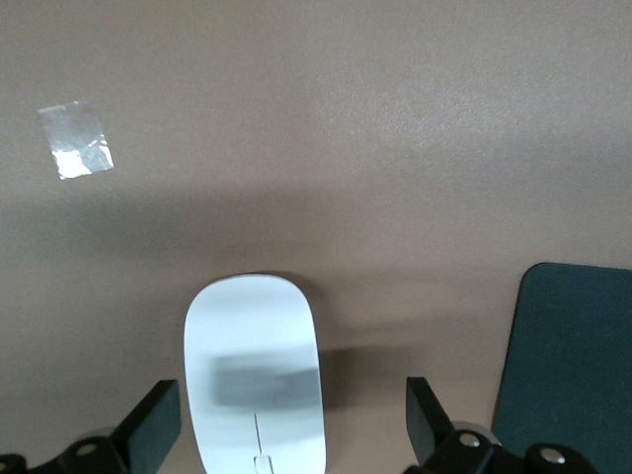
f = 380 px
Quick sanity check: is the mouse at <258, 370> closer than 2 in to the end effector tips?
yes
